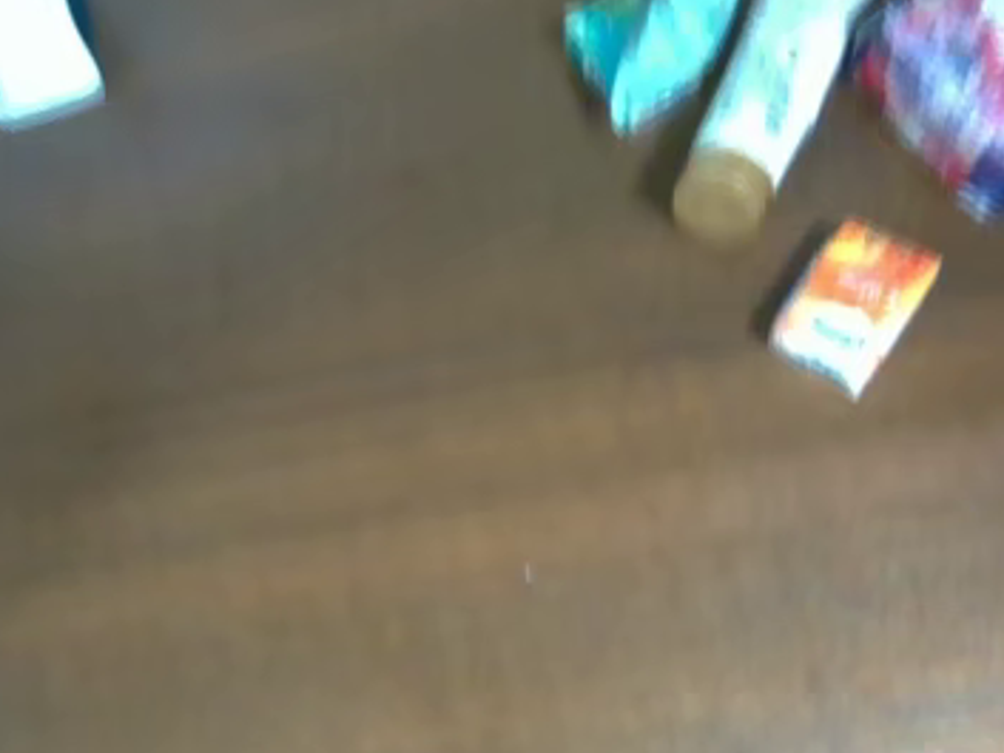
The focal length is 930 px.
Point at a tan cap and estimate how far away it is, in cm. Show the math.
Pixel: (723, 188)
Edges: (680, 178), (763, 215)
Size in the image = √((763 − 680)² + (215 − 178)²) = 91 px
Actual size ≈ 4.9 cm
Depth = focal length × actual size ÷ size in the image = 930 × 4.9 ÷ 91 = 50.1 cm
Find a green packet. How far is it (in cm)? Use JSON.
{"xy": [647, 32], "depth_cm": 50.4}
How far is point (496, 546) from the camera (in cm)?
49.4
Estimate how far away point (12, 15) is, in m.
0.58
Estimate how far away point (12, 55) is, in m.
0.60
